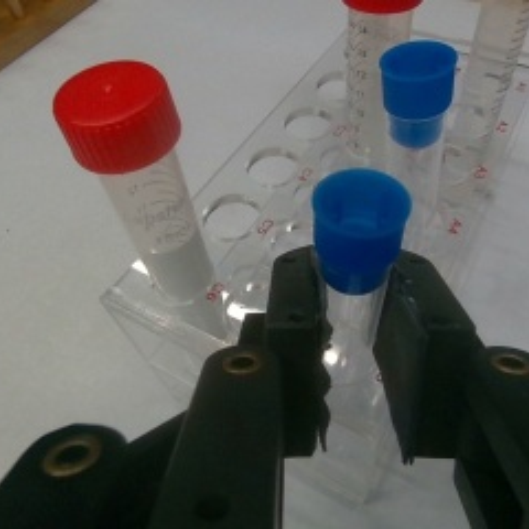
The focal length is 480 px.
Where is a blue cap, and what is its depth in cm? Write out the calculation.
Position in the image: (362, 203)
Endpoints: (362, 170), (362, 292)
Apparent span = 292 - 170 = 122 px
True span ~ 1.9 cm
Depth = focal length * true span / apparent span = 480 * 1.9 / 122 = 7.5 cm
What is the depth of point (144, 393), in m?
0.186
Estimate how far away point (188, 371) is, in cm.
14.0
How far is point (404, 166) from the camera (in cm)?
11.9
